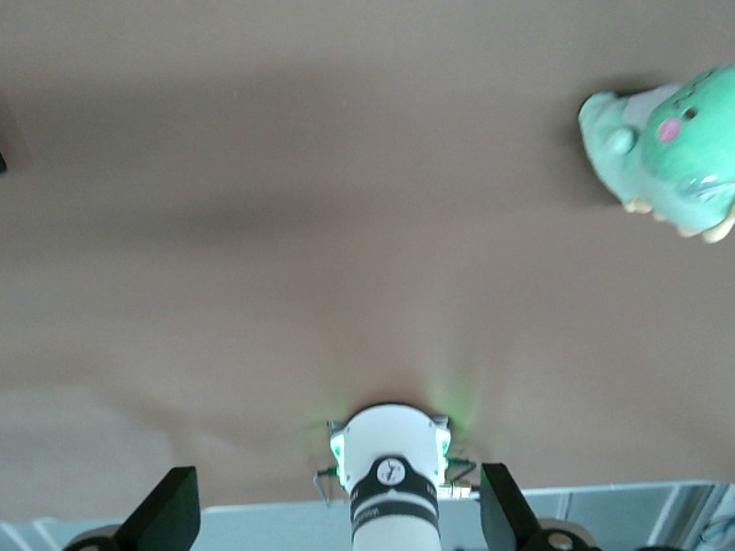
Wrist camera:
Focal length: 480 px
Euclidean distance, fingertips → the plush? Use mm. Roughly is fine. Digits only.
361
